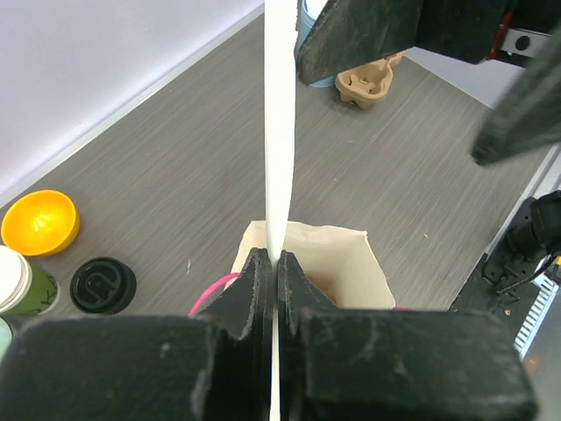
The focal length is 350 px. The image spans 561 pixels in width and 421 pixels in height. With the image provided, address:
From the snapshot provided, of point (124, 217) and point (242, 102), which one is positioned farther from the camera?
point (242, 102)

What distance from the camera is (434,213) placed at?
636 millimetres

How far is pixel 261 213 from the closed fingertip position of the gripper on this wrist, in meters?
0.474

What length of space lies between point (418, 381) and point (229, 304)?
0.201 feet

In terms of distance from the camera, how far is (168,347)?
0.032 m

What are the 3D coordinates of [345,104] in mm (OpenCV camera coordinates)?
(137, -228, 731)

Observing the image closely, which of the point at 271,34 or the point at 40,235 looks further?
the point at 40,235

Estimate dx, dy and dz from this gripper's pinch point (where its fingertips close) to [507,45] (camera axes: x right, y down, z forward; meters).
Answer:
(0.103, -0.092, 0.000)

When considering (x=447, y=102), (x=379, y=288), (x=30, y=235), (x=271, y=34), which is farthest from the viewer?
(x=447, y=102)

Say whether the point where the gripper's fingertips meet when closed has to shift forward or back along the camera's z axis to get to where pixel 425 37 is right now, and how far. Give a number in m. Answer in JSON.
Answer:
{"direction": "forward", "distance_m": 0.022}

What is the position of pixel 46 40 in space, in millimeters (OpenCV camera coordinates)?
(-366, -267, 530)

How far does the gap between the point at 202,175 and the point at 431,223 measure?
1.418 ft

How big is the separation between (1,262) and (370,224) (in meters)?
0.557

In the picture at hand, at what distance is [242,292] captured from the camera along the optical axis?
9.5 centimetres

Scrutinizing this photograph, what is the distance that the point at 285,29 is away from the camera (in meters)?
0.105

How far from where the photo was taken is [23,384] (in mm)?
30

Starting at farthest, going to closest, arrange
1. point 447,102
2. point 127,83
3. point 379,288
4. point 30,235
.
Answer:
point 447,102 > point 127,83 > point 30,235 > point 379,288

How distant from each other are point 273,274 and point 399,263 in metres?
0.514

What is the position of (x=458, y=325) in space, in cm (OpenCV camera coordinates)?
(1.7, 1.1, 3.4)

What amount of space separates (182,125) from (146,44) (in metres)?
0.174

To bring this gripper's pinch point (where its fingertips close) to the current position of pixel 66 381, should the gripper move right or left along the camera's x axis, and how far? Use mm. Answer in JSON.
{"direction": "left", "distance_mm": 16}

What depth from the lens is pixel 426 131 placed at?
0.712m

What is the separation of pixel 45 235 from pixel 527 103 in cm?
65.8

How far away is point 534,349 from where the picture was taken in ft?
1.789

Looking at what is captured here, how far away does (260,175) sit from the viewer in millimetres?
652

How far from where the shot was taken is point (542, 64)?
84 millimetres

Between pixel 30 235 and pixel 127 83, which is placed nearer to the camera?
pixel 30 235
